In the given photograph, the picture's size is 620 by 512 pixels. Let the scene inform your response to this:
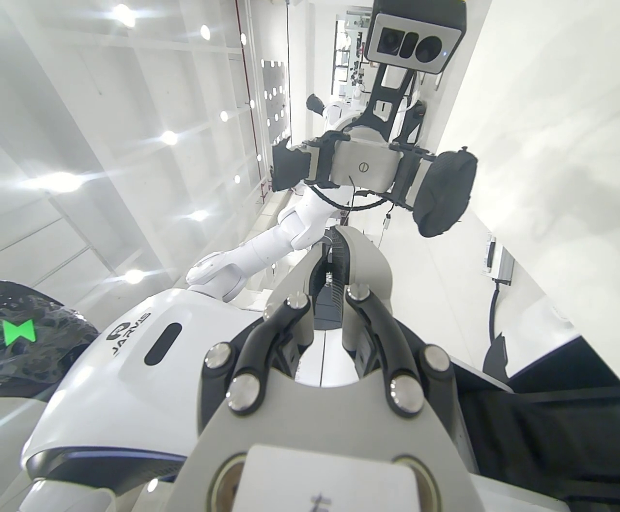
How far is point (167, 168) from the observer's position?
4.69 metres

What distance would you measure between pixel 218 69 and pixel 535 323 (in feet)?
24.24

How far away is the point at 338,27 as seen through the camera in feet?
18.07

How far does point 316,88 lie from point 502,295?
281.19 inches

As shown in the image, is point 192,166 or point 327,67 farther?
point 327,67

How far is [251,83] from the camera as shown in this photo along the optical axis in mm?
6452

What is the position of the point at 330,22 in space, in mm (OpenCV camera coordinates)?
(35, -5559, 5534)

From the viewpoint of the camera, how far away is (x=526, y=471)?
17.24 inches

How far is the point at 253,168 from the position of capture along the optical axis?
732.7 centimetres

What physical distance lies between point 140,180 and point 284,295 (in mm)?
5661

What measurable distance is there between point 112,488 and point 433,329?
78.66 inches

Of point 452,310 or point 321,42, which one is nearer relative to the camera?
point 452,310

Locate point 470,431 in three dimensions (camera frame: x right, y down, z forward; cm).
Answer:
(33.7, 45.9, 51.6)

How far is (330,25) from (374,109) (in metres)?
7.57

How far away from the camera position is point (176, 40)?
14.365 feet

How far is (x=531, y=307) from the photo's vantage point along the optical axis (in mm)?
639

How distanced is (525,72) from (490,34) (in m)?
0.18

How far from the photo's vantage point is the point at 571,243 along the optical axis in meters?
0.24

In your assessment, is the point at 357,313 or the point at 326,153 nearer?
the point at 357,313

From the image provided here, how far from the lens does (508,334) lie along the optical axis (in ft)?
2.23

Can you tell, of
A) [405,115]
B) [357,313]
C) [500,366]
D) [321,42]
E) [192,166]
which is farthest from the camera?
[321,42]

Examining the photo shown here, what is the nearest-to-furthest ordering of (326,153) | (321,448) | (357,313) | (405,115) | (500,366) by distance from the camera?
1. (321,448)
2. (357,313)
3. (326,153)
4. (500,366)
5. (405,115)

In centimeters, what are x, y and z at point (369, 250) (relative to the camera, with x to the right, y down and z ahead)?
(1.9, 0.5, 10.2)
